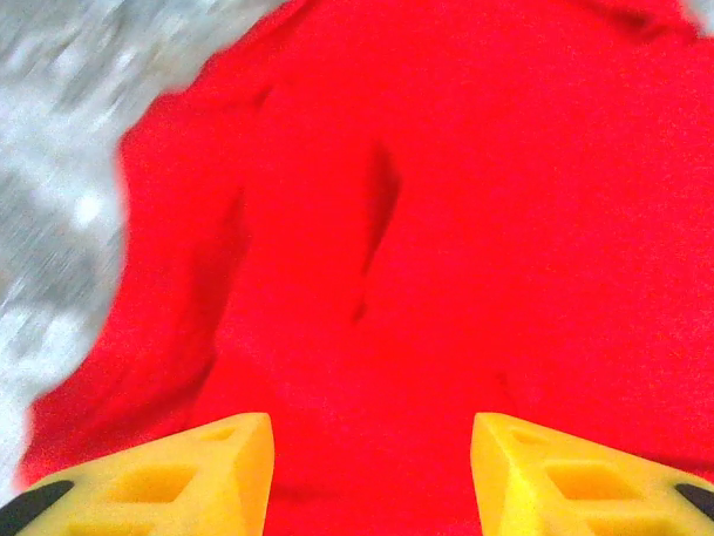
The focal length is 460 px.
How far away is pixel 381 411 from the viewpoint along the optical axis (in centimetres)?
21.8

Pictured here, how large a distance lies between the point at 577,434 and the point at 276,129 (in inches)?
8.56

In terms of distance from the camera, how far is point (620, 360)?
239mm

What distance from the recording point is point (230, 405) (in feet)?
0.69

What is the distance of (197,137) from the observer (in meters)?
0.22

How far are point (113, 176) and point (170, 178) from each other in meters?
0.03

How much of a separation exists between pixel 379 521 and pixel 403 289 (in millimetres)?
110

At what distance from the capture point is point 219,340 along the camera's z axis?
0.21m

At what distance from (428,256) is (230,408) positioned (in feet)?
0.39

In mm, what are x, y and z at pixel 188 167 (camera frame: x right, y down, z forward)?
(-80, -48, 218)

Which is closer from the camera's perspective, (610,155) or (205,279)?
(205,279)

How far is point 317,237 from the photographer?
0.22m

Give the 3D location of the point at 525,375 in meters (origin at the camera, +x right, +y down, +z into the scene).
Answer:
(0.086, 0.055, 0.232)

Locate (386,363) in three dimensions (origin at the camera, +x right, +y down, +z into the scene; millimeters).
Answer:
(14, 45, 220)

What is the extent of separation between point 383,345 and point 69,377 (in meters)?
0.14

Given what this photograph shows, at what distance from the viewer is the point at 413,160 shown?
23.1 centimetres

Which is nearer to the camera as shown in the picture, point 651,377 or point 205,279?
point 205,279

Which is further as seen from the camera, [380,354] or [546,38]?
[546,38]

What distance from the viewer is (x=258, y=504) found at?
8.5 cm

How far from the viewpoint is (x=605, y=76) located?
25.1 centimetres

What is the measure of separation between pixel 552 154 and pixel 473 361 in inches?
4.64
